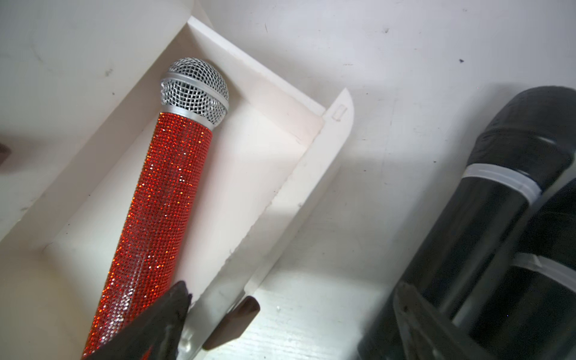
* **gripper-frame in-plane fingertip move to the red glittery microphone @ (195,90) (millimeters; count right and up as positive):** -72, +76
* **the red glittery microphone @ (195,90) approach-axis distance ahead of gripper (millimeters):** 99
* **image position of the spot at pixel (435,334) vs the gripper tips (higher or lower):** lower
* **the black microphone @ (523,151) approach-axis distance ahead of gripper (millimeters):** 49
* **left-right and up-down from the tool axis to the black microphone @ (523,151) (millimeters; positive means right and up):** +134, +49
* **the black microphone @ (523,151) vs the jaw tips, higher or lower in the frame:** higher
